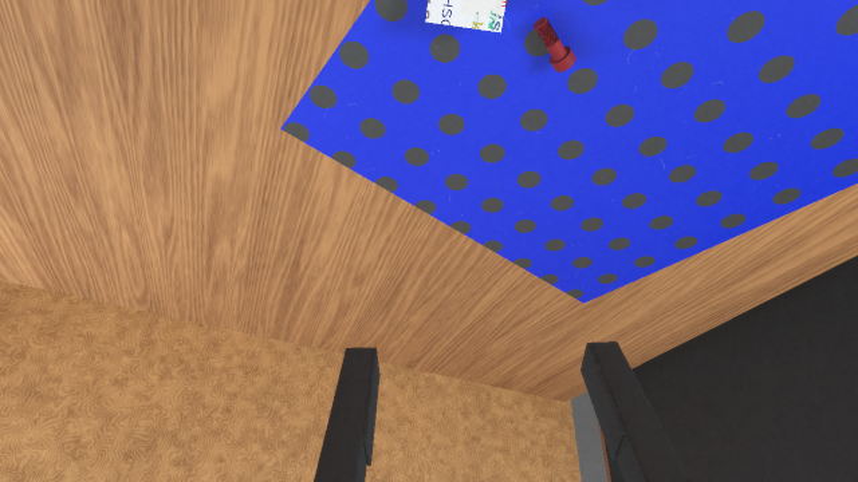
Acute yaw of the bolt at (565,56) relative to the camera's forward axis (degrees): 41
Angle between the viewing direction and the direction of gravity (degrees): 52
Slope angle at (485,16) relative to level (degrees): 31
